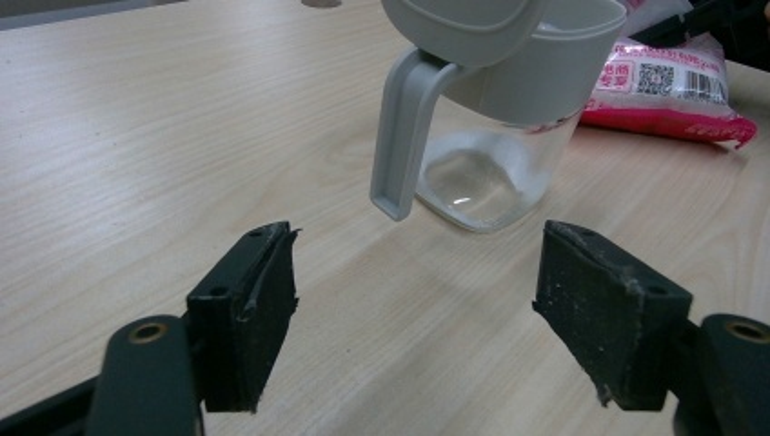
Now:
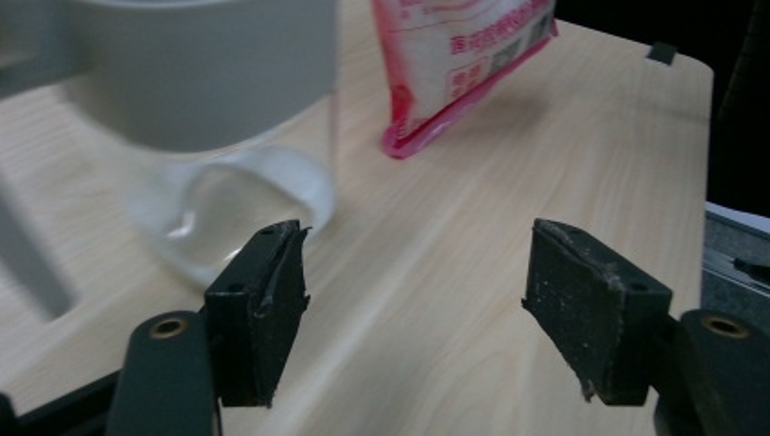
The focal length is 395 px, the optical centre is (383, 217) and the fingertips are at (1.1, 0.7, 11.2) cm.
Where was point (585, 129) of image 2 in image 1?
[749, 158]
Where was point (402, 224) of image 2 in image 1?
[593, 208]
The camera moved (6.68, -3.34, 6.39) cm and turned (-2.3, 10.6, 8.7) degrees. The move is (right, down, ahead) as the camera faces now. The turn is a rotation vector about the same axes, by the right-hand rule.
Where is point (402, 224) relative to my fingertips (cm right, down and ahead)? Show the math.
In image 1: (593, 208)
Lens distortion: small
With the camera's turn undone = (593, 208) rotated by (2.3, -10.6, -8.7) degrees = (503, 169)
Parallax in x = 503 - 402 = 101 px
Pixels from centre = 503 - 383 = 120 px
Depth = (focal length * move right - pixels from centre * move ahead) / parallax = (395 * 6.68 - 120 * 6.39) / 101 = (2638.6 - 766.8) / 101 = 1871.8 / 101 = 18.5 cm
Right of the camera = (x - centre x) * depth / focal length = (402 - 383) * 18.5 / 395 = 0.9 cm
Down from the camera = (y - centre y) * depth / focal length = (224 - 217) * 18.5 / 395 = 0.3 cm
From the fingertips = (right, down, depth) - fingertips = (0.9, 0.3, 18.5) - (1.1, 0.7, 11.2) = (-0.2, -0.4, 7.3) cm
Between the fingers? no
